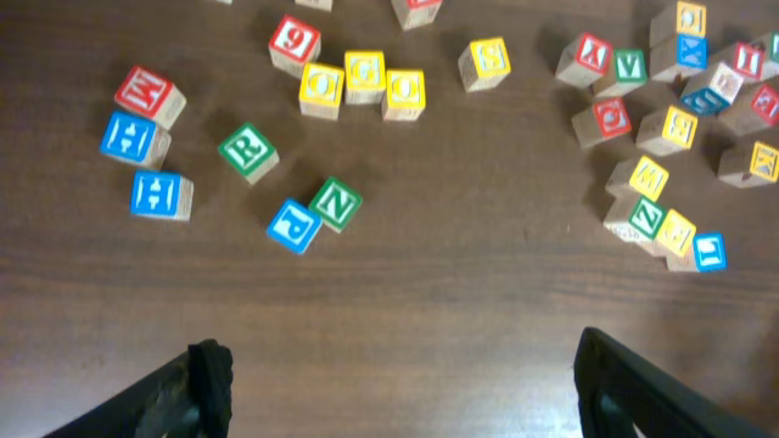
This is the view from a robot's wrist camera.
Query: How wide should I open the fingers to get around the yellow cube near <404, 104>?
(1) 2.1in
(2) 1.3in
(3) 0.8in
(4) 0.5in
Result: 2
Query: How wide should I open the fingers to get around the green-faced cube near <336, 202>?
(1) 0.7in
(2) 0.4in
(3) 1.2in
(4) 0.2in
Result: 3
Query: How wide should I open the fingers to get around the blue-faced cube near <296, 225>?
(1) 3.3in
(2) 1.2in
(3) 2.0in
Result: 2
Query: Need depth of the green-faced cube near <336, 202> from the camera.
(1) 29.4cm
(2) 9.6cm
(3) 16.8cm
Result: 1
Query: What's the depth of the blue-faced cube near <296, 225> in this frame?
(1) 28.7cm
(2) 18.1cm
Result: 1
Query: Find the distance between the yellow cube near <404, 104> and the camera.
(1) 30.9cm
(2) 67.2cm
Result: 1
